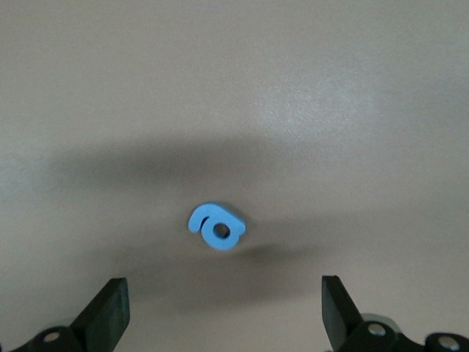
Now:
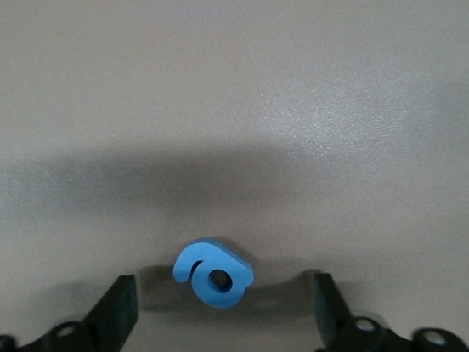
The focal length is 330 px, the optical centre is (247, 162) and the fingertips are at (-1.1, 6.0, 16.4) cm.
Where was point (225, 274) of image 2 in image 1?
[225, 226]
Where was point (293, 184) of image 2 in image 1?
[274, 163]
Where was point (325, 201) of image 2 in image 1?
[297, 175]
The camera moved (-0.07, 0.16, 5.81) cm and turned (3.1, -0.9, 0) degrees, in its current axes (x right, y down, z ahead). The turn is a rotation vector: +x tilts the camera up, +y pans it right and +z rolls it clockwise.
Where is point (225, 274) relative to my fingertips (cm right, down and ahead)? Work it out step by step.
Match in image 1: (225, 226)
Lens distortion: small
Corrected for the turn = (225, 226) rotated by (-3.1, 0.9, 0) degrees = (230, 245)
Parallax in y = 245 - 274 = -29 px
Pixels from centre = 245 - 162 = 83 px
Depth = (focal length × move down - pixels from centre × move ahead) / parallax = (330 × 0.16 - 83 × 5.81) / (-29) = (52.8 - 482.23) / (-29) = -429.43 / (-29) = 14.8 cm
Right of the camera = (x - centre x) × depth / focal length = (225 - 247) × 14.8 / 330 = -1.0 cm
Down from the camera = (y - centre y) × depth / focal length = (274 - 162) × 14.8 / 330 = 5.0 cm
Offset = (right, down, depth) - fingertips = (-1.0, 5.0, 14.8) - (-1.1, 6.0, 16.4) = (0.1, -1.0, -1.6) cm
Is that point where the fingertips would close? maybe
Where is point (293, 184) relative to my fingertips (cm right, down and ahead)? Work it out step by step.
Match in image 1: (274, 163)
Lens distortion: small
Corrected for the turn = (274, 163) rotated by (-3.1, 0.9, 0) degrees = (279, 181)
Parallax in x = 279 - 293 = -14 px
Pixels from centre = 279 - 247 = 32 px
Depth = (focal length × move right - pixels from centre × move ahead) / parallax = (330 × (-0.07) - 32 × 5.81) / (-14) = (-23.1 - 185.92) / (-14) = -209.02 / (-14) = 14.9 cm
Right of the camera = (x - centre x) × depth / focal length = (293 - 247) × 14.9 / 330 = 2.1 cm
Down from the camera = (y - centre y) × depth / focal length = (184 - 162) × 14.9 / 330 = 1.0 cm
Offset = (right, down, depth) - fingertips = (2.1, 1.0, 14.9) - (-1.1, 6.0, 16.4) = (3.2, -5.0, -1.5) cm
Is that point where the fingertips would close? no
